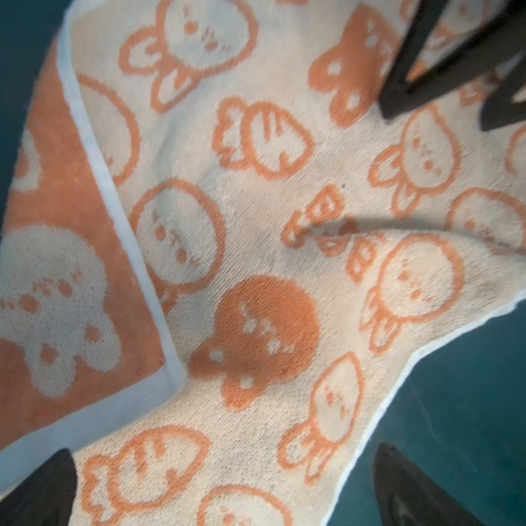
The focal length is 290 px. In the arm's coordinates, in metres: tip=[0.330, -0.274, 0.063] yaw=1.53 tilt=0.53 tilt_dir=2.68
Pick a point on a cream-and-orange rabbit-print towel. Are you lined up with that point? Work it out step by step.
Cream-and-orange rabbit-print towel: pixel (257, 239)
Spot straight below the gripper: (197, 390)
Offset right in the picture ≈ 0.029 m
Offset up in the picture ≈ 0.067 m
Picture right, in the arm's axes = (cos(yaw), sin(yaw)) = (cos(1.53), sin(1.53)) = (0.041, 0.999)
Picture up, in the arm's axes = (-sin(yaw), cos(yaw)) = (-0.999, 0.041)
Move = offset right × picture right + offset up × picture up = 0.029 × (0.041, 0.999) + 0.067 × (-0.999, 0.041) = (-0.066, 0.032) m
Goal = tip + move = (0.330, -0.274) + (-0.066, 0.032) = (0.264, -0.242) m
Distance to move = √((-0.066)² + 0.032²) = 0.073 m
Lined up (within 0.02 m)? 0.073 ≥ 0.02, so no
